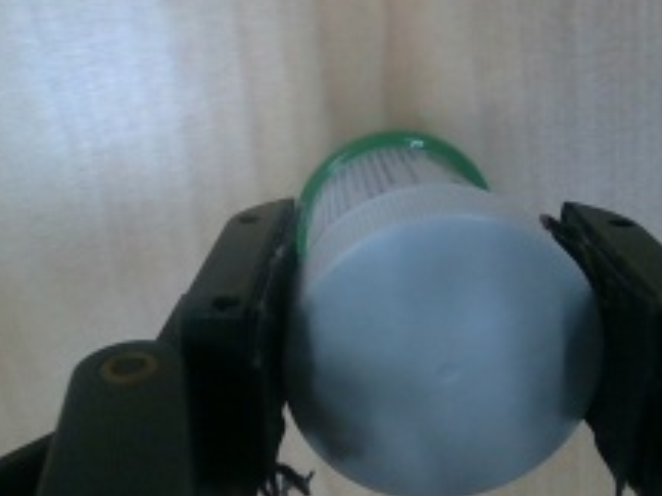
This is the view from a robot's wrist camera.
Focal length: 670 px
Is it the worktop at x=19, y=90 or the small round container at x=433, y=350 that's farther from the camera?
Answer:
The worktop.
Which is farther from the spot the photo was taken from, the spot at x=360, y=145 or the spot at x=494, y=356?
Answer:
The spot at x=360, y=145.
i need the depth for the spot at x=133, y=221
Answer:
14.8 cm.
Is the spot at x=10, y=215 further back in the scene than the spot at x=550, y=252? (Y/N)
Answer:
Y.
